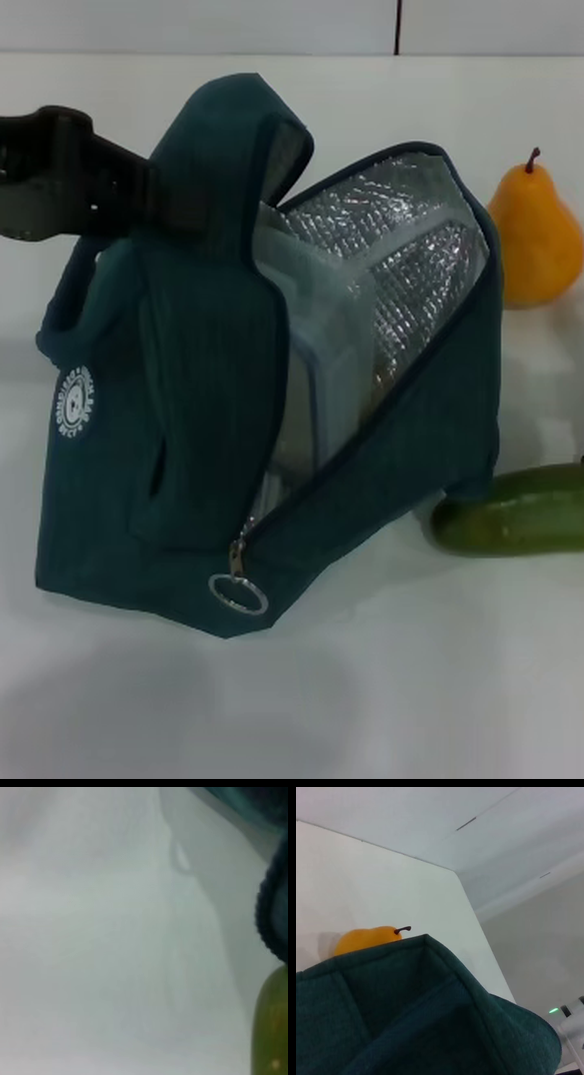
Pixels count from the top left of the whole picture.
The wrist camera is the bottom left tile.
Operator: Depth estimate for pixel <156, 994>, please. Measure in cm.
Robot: Approx. 22.7 cm.
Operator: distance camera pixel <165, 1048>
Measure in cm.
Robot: Approx. 22.0 cm.
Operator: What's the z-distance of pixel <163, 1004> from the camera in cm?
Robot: Approx. 22.6 cm.
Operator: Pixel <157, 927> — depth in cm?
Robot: Approx. 23.5 cm.
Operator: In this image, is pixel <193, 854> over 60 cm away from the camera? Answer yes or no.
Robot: No.
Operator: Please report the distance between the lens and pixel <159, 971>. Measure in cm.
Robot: Approx. 23.0 cm.
